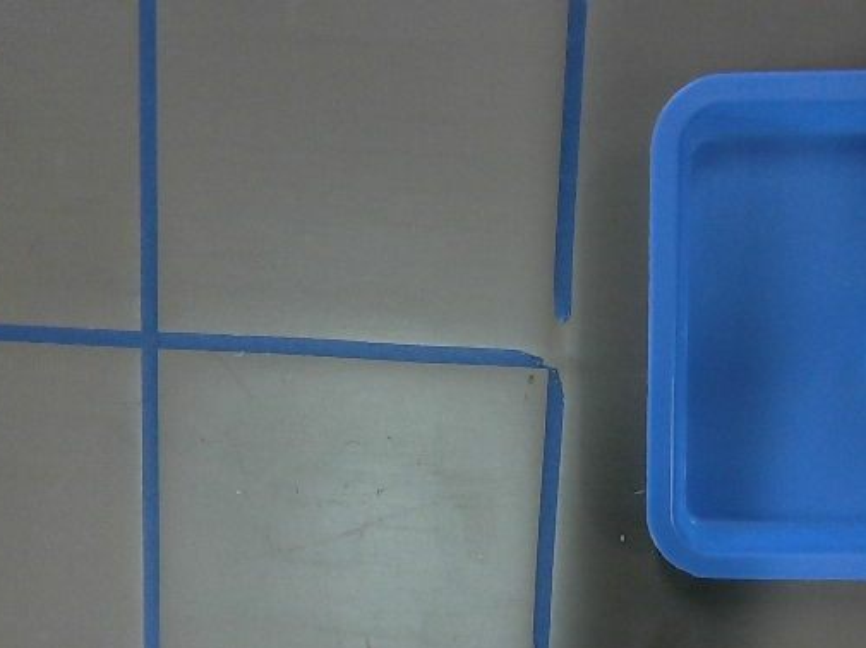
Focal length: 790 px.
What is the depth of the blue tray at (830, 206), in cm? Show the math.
Real span ≈ 26.5 cm
Edge pixels: (860, 72), (860, 576)
Span in the image = 576 - 72 = 504 px
Depth = focal length * real span / span in the image = 790 * 26.5 / 504 = 41.5 cm
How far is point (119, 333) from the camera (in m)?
0.47
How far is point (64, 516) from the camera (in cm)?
48.8
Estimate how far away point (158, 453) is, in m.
0.48
